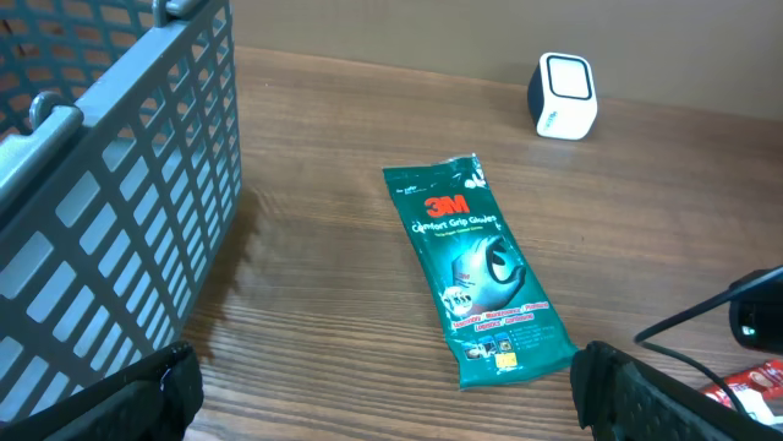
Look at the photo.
Straight-line range from the fingertips to the teal pack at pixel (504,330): 33.1 cm.
